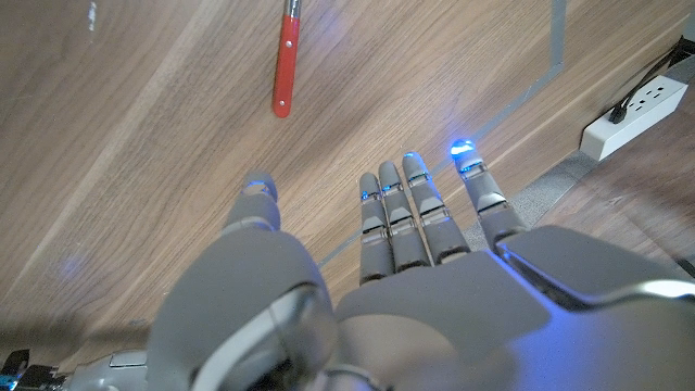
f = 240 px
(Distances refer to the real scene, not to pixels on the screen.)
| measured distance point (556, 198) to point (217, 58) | 69 centimeters |
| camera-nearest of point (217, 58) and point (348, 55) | Point (217, 58) |
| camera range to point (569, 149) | 53 centimeters |
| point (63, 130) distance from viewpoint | 22 centimeters |
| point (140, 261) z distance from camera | 34 centimeters |
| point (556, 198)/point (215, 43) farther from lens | Point (556, 198) |
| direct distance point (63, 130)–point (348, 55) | 27 centimeters |
